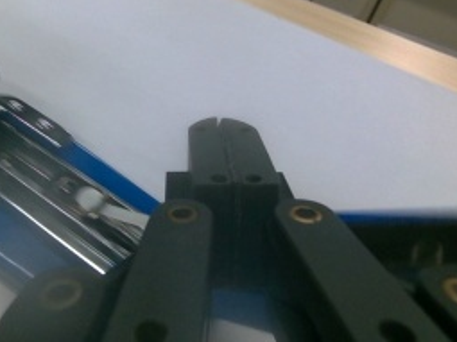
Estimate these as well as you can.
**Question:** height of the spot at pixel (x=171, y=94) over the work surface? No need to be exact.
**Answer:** 0.00 m

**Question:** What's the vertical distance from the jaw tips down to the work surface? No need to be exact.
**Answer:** 0.06 m

